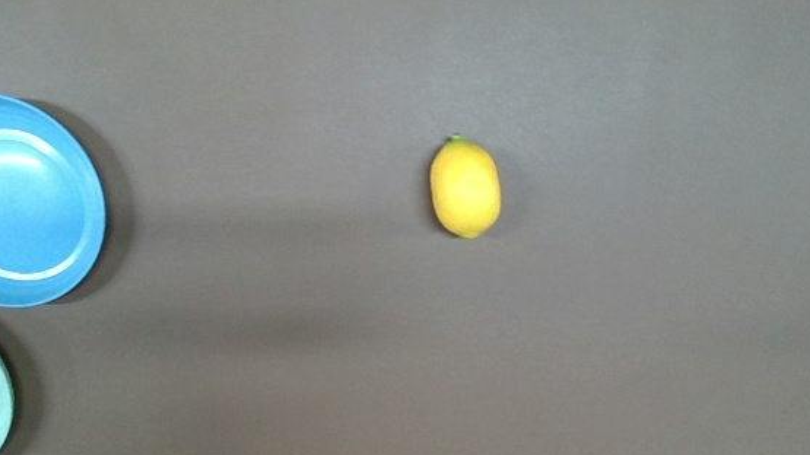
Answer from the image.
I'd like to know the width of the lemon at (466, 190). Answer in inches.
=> approximately 2.5 in
